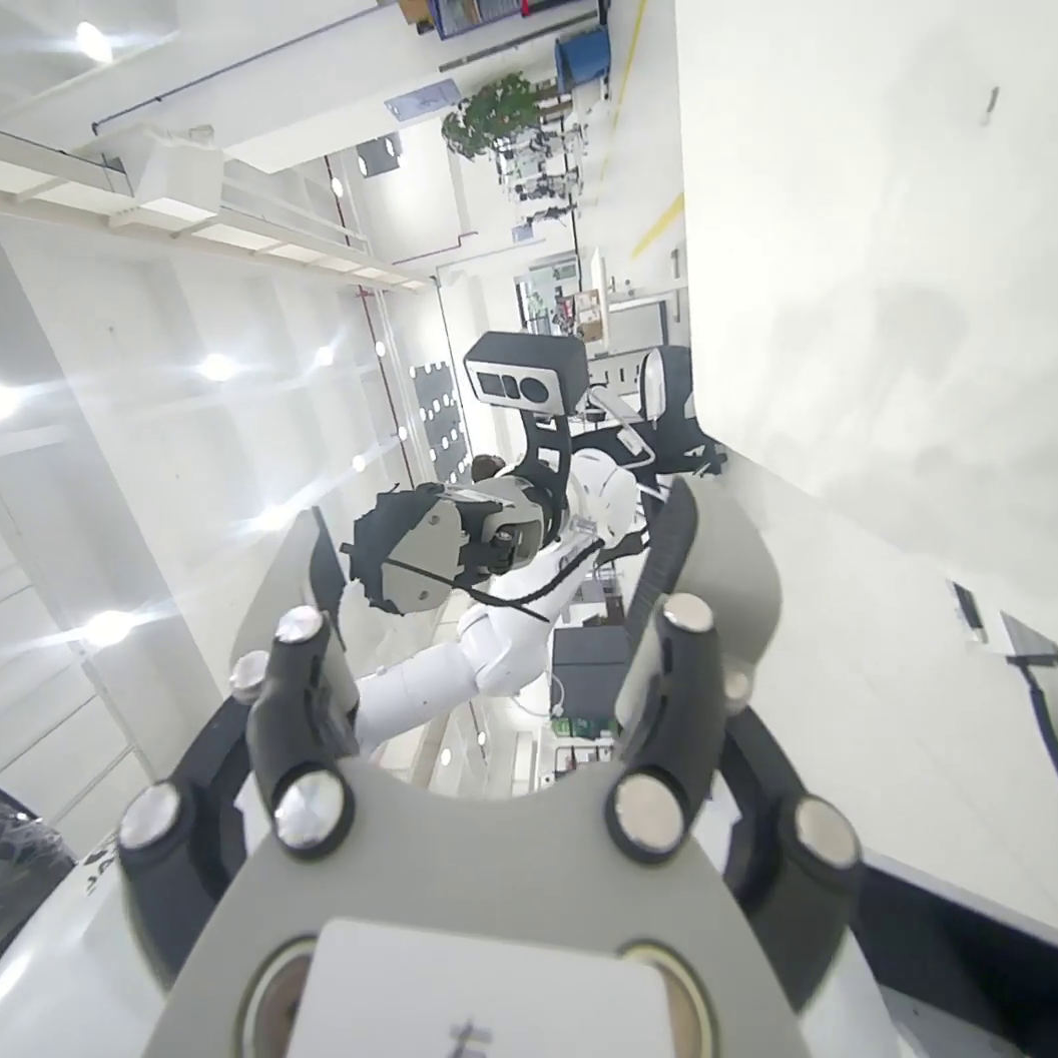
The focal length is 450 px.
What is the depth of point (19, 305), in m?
3.849
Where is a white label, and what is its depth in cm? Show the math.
Location: (383, 990)
Edge pixels: (306, 988), (663, 988)
Apparent size = 663 - 306 = 357 px
Physical size ≈ 3.5 cm
Depth = focal length · physical size / apparent size = 450 · 3.5 / 357 = 4.4 cm
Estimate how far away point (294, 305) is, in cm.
613.3
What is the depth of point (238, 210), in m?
4.993
